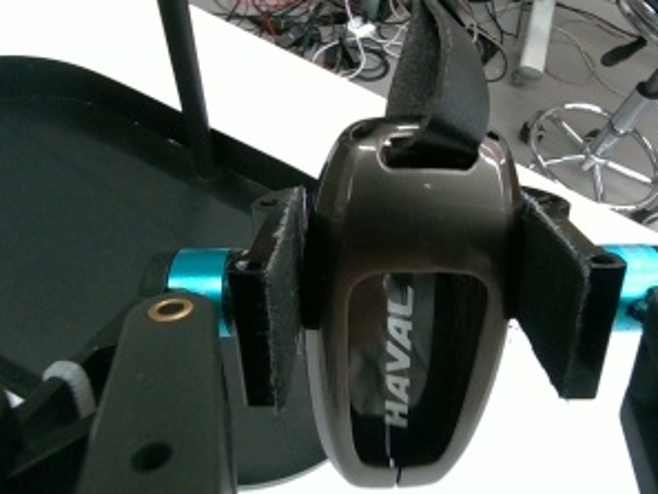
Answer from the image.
Prompt: which is deeper the surface at (x=603, y=173) or the surface at (x=588, y=444)
Reply in plain English.
Response: The farther one is the surface at (x=603, y=173).

Prompt: Could you check which is nearer to the camera, the surface at (x=614, y=488) or the surface at (x=375, y=309)? Reply in plain English.
Response: The closer one is the surface at (x=375, y=309).

Prompt: camera to the surface at (x=541, y=12) distance pls
Reply in plain English.
Response: Approximately 149.8 cm.

Prompt: How much distance separates the camera from the surface at (x=495, y=178)? Reply in plain English.
Response: The depth is 8.5 cm.

Prompt: Tell me the distance from the viewpoint to the surface at (x=433, y=455). Reply in plain English.
Response: Approximately 10.1 cm.

Prompt: how far the surface at (x=614, y=488) from the surface at (x=375, y=309)
Reply in plain English.
Response: roughly 20.9 cm

Prompt: How far is the surface at (x=541, y=12) located from the surface at (x=495, y=178)? Reply in plain English.
Response: Close to 172.6 cm.

